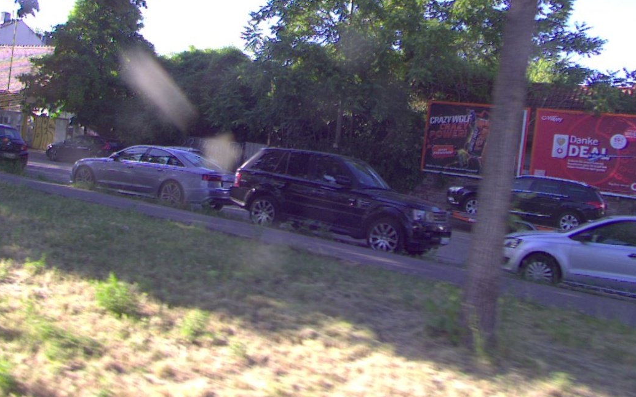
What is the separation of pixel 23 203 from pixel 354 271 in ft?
19.7

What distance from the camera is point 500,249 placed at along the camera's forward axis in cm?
473

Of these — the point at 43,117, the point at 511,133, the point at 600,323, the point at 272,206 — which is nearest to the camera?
the point at 511,133

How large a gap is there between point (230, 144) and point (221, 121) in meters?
1.66

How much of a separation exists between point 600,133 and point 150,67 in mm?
22714

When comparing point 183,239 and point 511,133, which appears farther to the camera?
point 183,239

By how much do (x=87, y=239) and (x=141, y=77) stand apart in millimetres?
25264

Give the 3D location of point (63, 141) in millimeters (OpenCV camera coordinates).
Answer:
(-14775, -3213, 34396)

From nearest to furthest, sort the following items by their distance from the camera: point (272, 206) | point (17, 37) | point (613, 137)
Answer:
point (272, 206) → point (613, 137) → point (17, 37)

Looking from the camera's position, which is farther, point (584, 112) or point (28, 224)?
point (584, 112)

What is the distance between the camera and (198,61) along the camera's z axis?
3311cm

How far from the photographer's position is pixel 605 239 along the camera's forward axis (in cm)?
981

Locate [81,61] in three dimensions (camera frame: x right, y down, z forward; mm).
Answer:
(-12248, -6816, 30574)

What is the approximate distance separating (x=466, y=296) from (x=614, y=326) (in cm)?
150

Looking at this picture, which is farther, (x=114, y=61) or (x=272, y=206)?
(x=114, y=61)

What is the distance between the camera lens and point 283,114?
2357 centimetres

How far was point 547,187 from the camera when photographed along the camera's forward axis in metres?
22.1

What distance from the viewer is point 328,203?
11930 mm

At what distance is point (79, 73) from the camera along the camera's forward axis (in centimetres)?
2933

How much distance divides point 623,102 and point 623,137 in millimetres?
2124

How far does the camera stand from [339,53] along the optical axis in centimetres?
2277

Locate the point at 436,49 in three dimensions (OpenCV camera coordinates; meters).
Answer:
(4.02, -4.89, 20.62)

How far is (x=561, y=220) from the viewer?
18538mm
